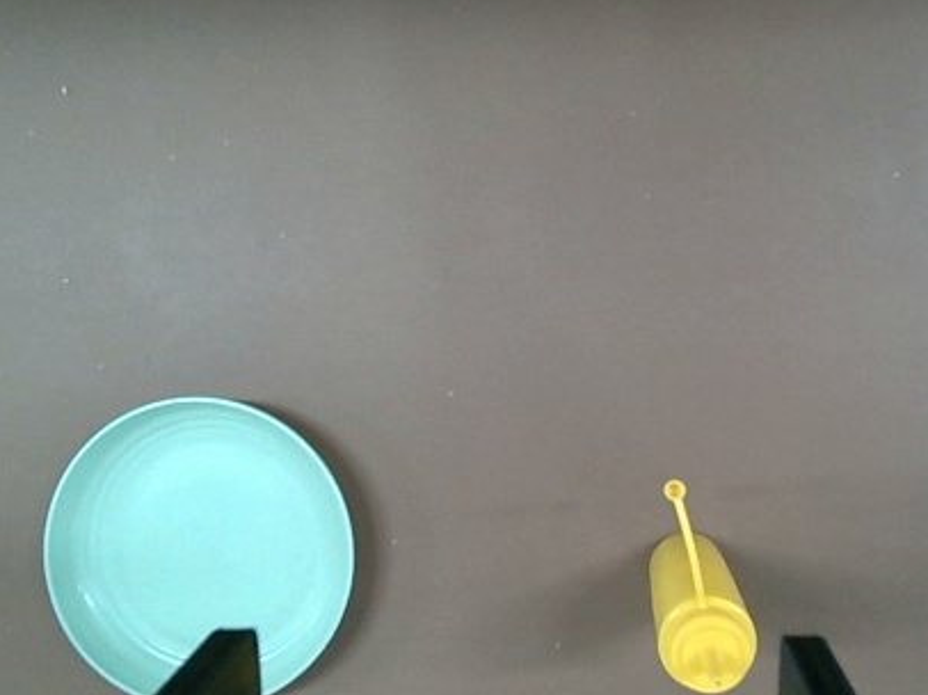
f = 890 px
Prompt: How far do I shift left or right to line up with the yellow squeeze bottle seen at [705, 627]?
A) left by 6.9 cm
B) right by 6.9 cm
Response: B

Prompt: After a 30 cm push forward along its pointing axis, is the end effector still shy of the yellow squeeze bottle seen at [705, 627]?
A) Yes
B) No
Response: B

